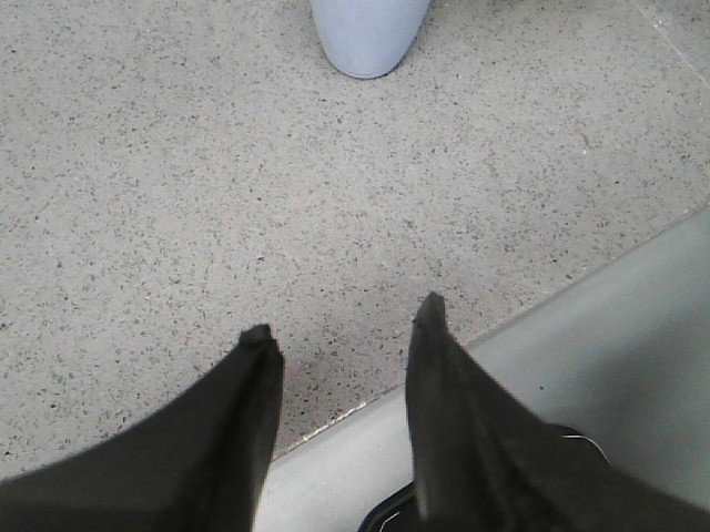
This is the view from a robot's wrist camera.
How far away from the viewer does point (577,108) sit in inches? Round it. Answer: About 14 in.
Work out whether point (375,154) or point (239,417) is the more distant one. Answer: Point (375,154), it's more distant.
I wonder if point (67,249) is further away from the camera than point (245,436). (Y/N) Answer: Y
Estimate the real-world distance between point (239,417) and point (577,108). Answer in inches. Round it. Answer: ~13 in
how far away is point (553,267) from the camera in this shot
Answer in inches. Round it. Answer: Roughly 13 in.
I want to know how far point (8,365) is from the camera. Answer in inches. Round it. Answer: The depth is 11 in.
